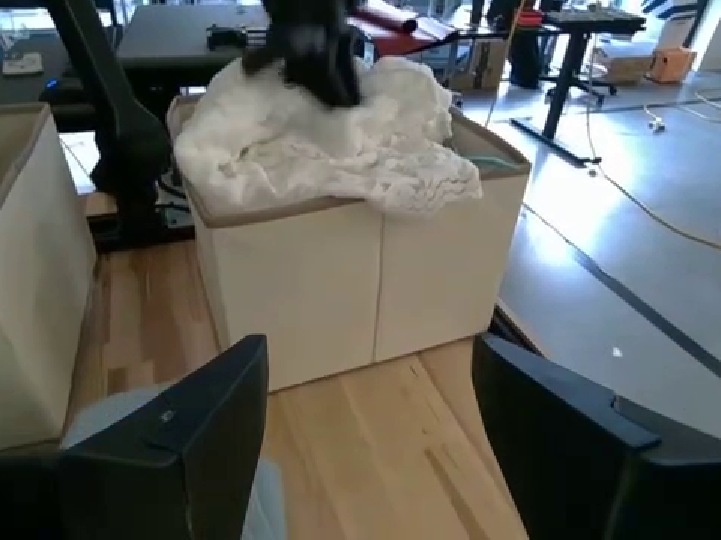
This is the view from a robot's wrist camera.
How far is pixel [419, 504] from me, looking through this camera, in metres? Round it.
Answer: 0.39 m.
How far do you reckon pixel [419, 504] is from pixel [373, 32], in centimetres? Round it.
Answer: That's roughly 214 cm.
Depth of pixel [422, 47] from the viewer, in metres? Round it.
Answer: Depth: 2.14 m.
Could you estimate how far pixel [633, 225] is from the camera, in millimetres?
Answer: About 2544 mm.
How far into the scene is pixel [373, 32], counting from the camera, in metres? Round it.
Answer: The depth is 2.14 m.
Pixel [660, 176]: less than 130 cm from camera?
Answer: Nope.
